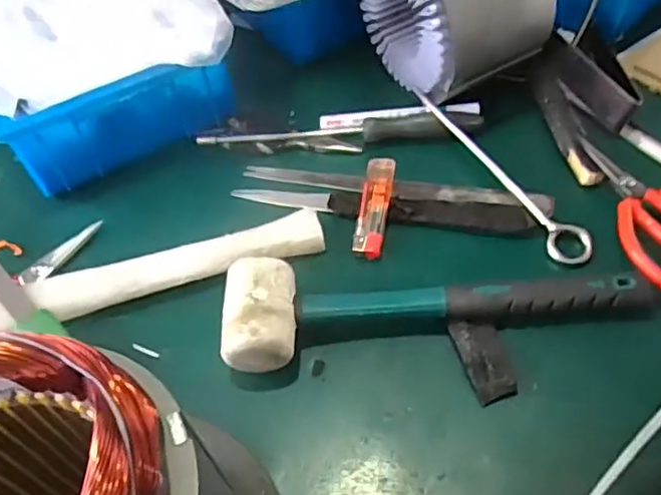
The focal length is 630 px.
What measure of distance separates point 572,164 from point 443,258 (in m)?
0.136

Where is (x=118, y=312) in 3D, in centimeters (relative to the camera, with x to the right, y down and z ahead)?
(-15.6, 4.8, 47.1)

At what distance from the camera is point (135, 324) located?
1.528 feet

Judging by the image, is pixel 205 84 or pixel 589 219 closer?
pixel 589 219

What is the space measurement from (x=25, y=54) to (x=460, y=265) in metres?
0.418

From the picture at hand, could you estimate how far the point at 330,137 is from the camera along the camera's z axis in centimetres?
56.3

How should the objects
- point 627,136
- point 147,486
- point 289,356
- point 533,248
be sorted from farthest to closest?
point 627,136, point 533,248, point 289,356, point 147,486

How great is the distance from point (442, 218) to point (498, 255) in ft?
0.170

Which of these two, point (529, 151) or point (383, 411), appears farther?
point (529, 151)

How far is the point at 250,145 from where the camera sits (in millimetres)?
565

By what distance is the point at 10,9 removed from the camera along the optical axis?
0.568 metres

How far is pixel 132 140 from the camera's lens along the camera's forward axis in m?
0.560

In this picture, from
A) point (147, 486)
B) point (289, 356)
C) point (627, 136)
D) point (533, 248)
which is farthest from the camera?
point (627, 136)

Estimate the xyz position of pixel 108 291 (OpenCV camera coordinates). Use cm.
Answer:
(-15.9, 3.1, 45.8)

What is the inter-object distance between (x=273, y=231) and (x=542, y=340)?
21.0 cm

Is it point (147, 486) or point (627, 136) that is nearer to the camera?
point (147, 486)

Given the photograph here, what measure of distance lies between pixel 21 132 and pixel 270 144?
197 millimetres

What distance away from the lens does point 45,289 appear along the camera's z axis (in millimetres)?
453

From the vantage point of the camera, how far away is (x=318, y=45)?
61.7 centimetres

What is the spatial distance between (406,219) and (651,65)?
0.949 ft

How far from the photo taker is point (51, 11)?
58.5cm

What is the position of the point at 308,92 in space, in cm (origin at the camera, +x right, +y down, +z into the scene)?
(-2.2, -15.7, 63.8)

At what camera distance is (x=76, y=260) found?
51.1 centimetres
